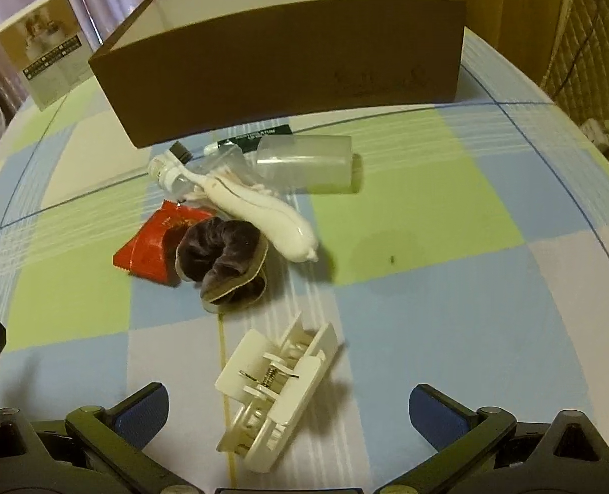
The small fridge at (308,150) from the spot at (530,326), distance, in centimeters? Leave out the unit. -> no small fridge visible
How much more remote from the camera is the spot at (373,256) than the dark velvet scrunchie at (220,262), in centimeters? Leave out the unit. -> 3.9
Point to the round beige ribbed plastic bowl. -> no round beige ribbed plastic bowl in view
